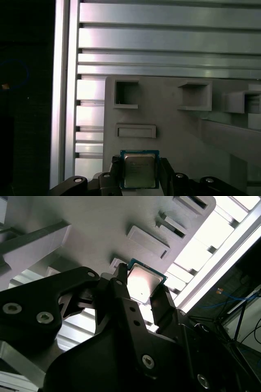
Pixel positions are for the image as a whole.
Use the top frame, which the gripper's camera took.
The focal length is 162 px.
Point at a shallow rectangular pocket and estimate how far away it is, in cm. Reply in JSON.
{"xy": [136, 130], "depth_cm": 23.0}
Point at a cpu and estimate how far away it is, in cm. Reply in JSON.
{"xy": [139, 170], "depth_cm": 14.8}
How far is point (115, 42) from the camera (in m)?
0.248
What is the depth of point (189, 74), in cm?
24.9
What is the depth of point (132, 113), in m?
0.239
